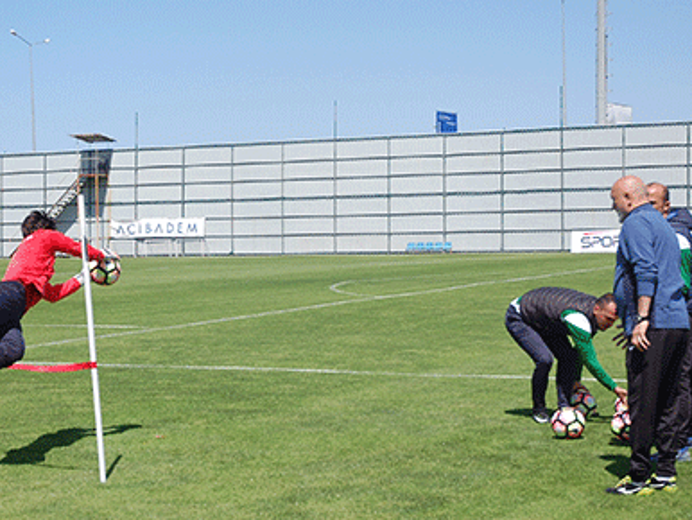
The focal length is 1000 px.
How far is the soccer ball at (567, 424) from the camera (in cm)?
868.0
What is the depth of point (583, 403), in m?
9.52
